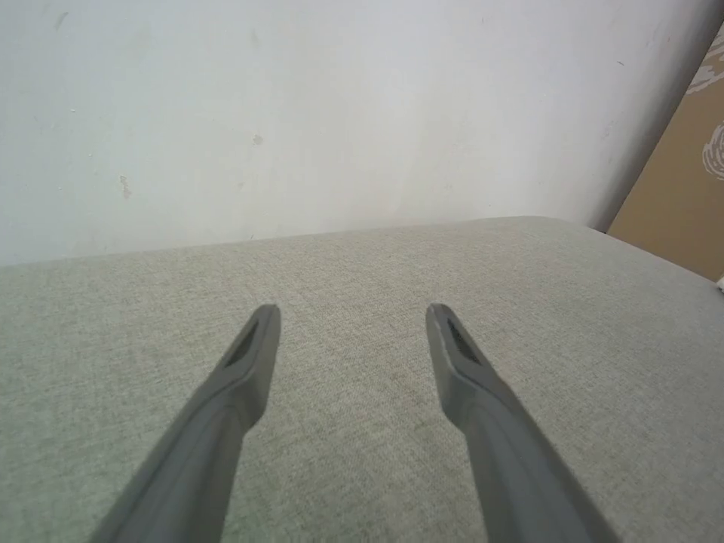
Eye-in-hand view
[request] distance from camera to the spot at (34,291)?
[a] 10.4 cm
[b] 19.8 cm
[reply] [b] 19.8 cm
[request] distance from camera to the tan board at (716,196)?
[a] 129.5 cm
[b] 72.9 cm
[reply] [b] 72.9 cm
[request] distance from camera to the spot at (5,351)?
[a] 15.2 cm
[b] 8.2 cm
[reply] [a] 15.2 cm
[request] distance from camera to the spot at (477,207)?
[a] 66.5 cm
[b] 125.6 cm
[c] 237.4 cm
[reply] [a] 66.5 cm
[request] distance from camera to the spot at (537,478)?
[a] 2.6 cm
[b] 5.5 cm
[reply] [b] 5.5 cm
